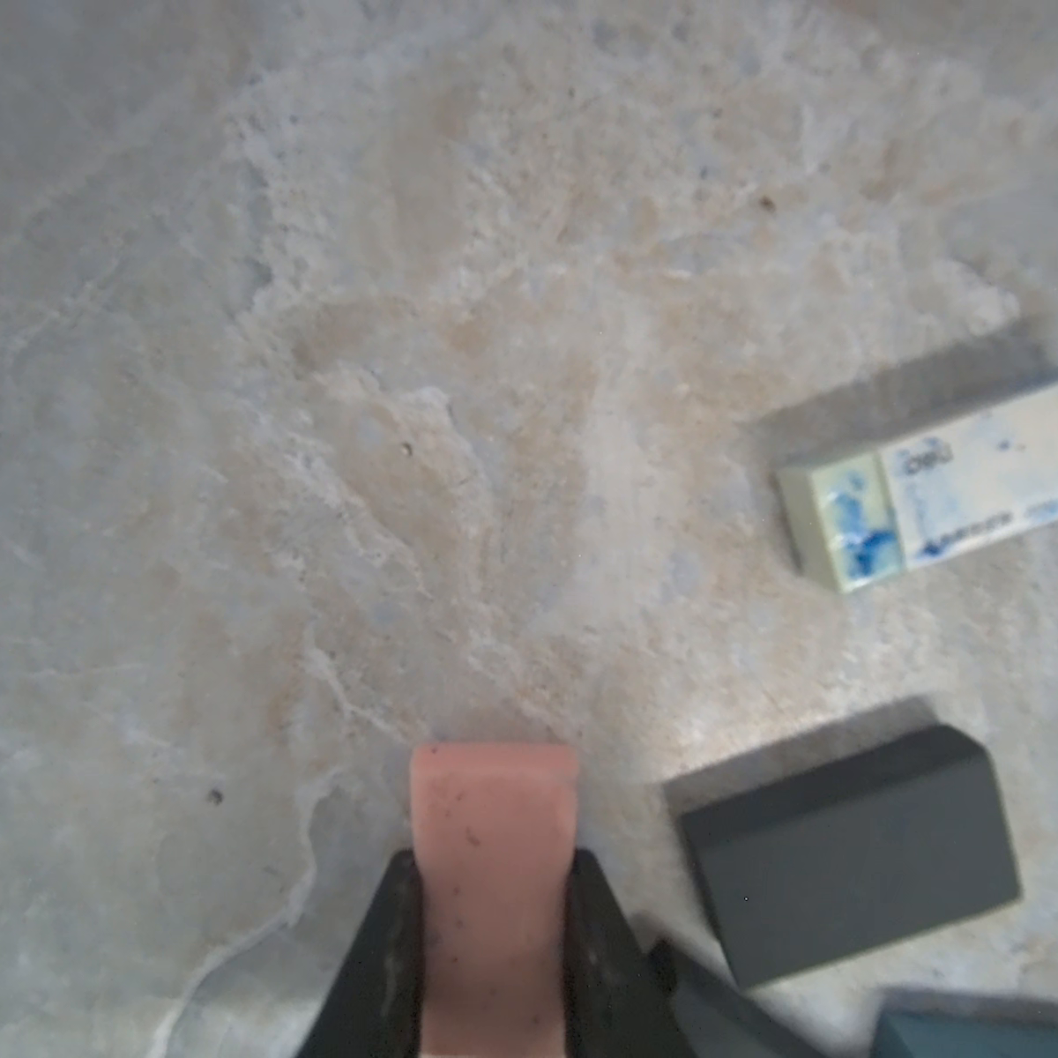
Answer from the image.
Query: If you crop this photo from the bottom edge upward, is the dark grey eraser located at (857, 853) the last of the two to be cut away, compared with the white eraser located at (898, 504)?
Result: no
Query: If this photo were flipped top to bottom, which half would the white eraser located at (898, 504) appear in, left or right?
Result: right
Query: With a barrier placed midway between the white eraser located at (898, 504) and the pink eraser located at (493, 791), which side of it in the image, right or left, would the arm reach to grab the white eraser located at (898, 504)?
Result: right
Query: If the image were spun half a turn in its own plane, would the pink eraser located at (493, 791) lie to the right or left of the dark grey eraser located at (857, 853)?
Result: right
